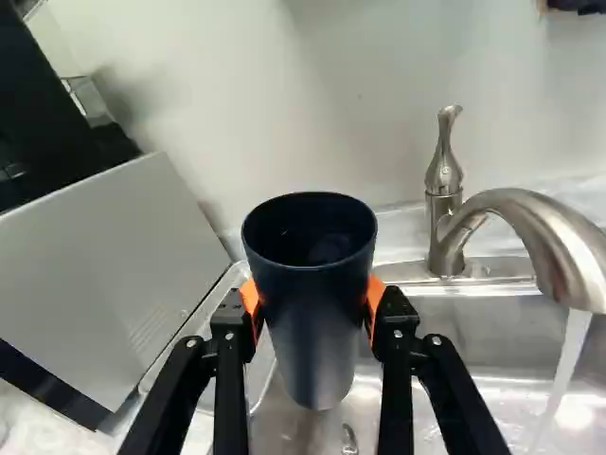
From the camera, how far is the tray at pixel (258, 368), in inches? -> 13.7 in, roughly.
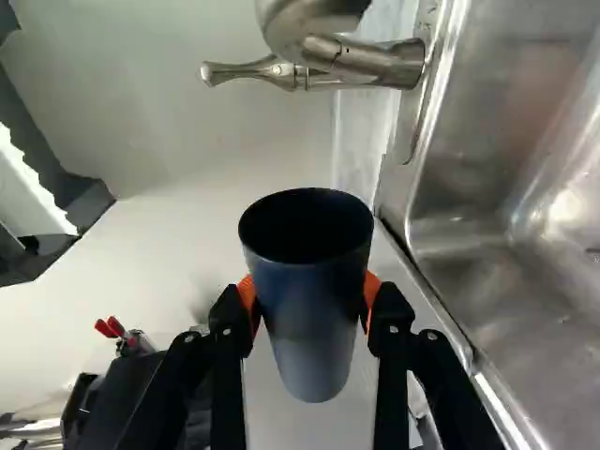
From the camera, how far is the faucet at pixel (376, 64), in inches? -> 10.0 in, roughly.
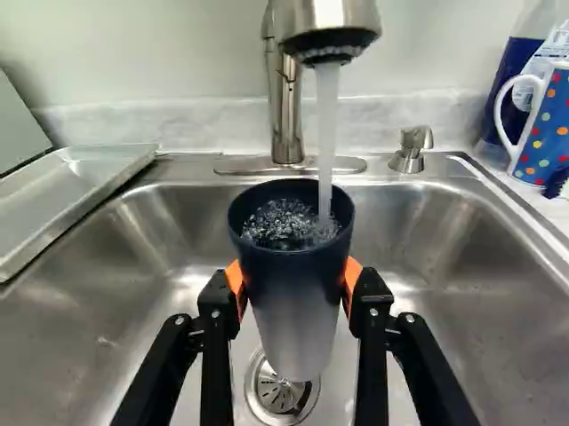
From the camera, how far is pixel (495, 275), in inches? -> 10.1 in, roughly.
